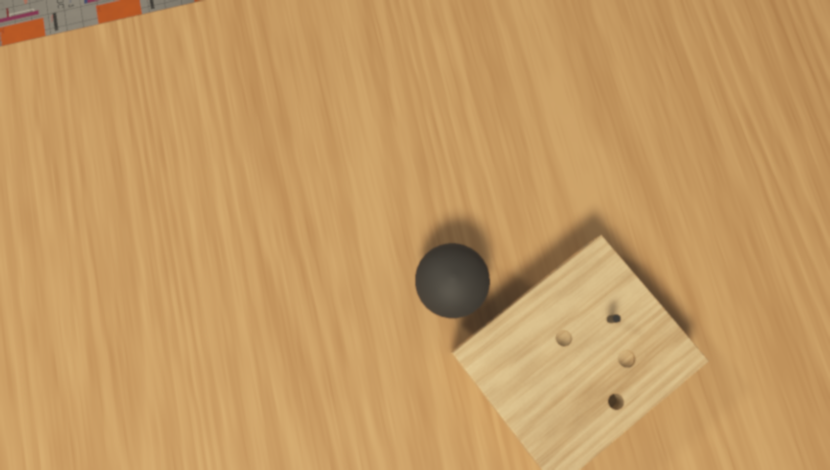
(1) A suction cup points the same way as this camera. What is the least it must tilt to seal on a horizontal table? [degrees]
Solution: around 11 degrees
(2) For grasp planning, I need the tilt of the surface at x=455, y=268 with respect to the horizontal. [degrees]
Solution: around 12 degrees
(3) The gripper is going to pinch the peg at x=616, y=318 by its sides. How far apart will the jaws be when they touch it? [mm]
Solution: around 5 mm
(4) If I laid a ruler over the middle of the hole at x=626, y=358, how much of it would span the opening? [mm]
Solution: around 10 mm
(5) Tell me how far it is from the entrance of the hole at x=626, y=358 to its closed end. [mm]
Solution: around 3 mm
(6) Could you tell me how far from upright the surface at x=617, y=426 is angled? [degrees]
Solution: around 90 degrees
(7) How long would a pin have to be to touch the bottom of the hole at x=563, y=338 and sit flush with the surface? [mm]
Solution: around 4 mm
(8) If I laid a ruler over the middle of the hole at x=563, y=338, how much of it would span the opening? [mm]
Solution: around 9 mm
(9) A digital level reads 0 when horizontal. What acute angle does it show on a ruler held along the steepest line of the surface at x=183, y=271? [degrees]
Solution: around 0 degrees
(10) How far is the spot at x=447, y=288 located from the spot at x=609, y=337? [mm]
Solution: around 92 mm
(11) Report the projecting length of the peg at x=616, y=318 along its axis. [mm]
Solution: around 11 mm
